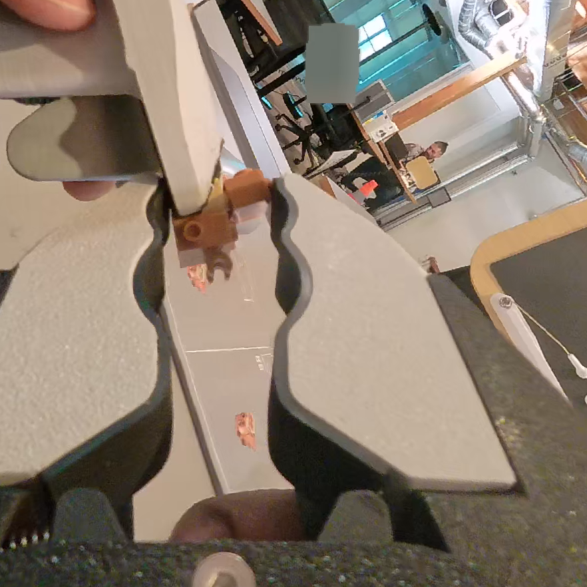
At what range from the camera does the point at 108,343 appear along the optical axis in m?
0.079

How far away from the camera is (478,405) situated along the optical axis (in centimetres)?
7.9

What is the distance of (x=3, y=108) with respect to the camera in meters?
0.229

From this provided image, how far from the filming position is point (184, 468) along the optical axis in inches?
9.95

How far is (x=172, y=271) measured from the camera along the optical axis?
0.306m

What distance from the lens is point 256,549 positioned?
57 mm
